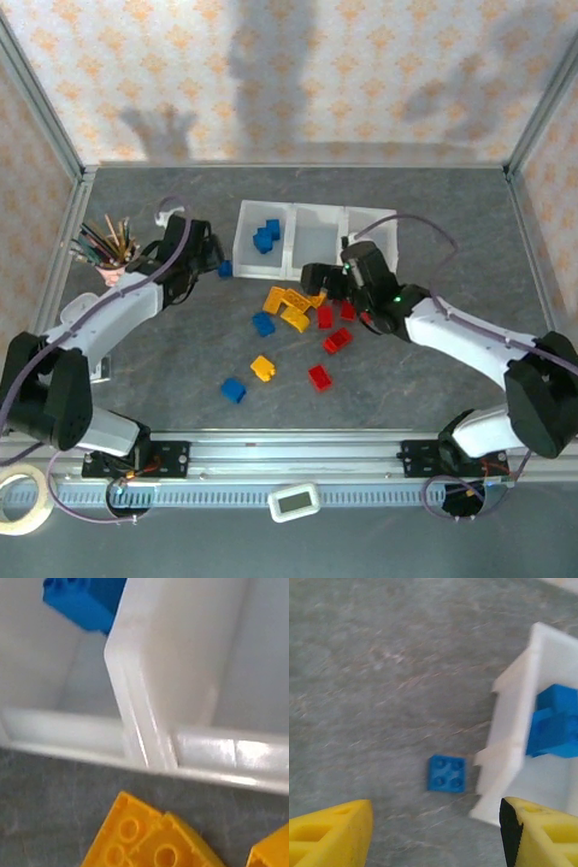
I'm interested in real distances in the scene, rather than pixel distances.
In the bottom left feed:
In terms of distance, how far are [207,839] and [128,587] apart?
130 mm

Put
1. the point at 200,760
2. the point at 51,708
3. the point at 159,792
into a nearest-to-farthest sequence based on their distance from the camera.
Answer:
the point at 200,760 → the point at 159,792 → the point at 51,708

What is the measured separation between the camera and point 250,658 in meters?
0.25

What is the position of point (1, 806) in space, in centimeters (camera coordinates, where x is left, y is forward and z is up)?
(9.5, 32.3, -5.7)

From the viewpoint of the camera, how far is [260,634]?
25.5cm

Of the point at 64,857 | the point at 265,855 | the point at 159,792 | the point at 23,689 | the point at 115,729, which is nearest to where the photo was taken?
the point at 265,855

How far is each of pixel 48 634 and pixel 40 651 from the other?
0.043ft

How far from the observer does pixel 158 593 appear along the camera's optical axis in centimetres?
20.3

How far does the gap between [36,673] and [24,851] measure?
113 millimetres

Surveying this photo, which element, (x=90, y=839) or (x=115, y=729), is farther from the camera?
(x=90, y=839)

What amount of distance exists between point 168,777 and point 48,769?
0.09 m

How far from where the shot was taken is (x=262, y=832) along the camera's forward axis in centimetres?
21.8

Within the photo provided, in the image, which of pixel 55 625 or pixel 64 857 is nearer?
pixel 64 857

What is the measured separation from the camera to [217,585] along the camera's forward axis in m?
0.24

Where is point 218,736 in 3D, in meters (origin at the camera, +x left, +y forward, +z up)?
(-0.034, 0.205, -0.006)

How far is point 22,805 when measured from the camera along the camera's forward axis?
0.31 meters

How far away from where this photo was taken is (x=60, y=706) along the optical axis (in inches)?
12.84

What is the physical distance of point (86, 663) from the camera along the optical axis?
327mm

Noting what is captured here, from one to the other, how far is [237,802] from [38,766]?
0.480ft

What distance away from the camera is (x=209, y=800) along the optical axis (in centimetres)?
24.0

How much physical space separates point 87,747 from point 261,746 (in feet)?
0.33

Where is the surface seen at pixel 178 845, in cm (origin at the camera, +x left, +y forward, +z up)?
(-1.6, 22.0, -6.0)
